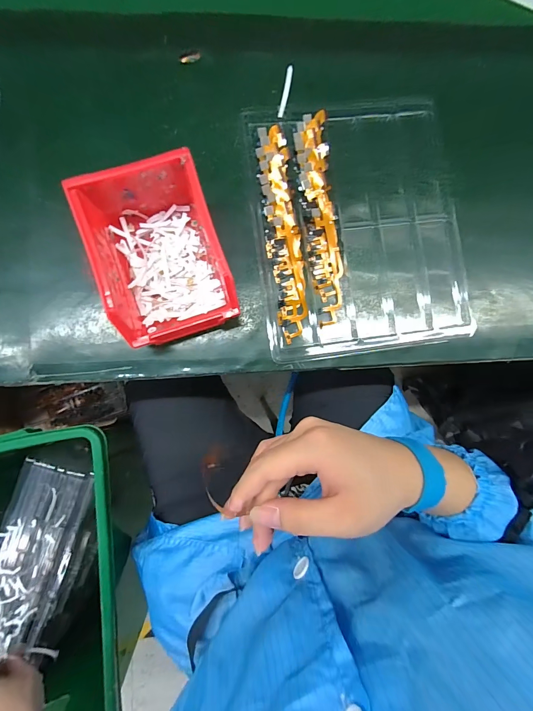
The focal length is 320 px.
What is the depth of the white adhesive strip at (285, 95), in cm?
34.7
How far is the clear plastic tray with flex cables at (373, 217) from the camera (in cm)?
34.9
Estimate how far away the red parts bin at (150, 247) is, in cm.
29.4
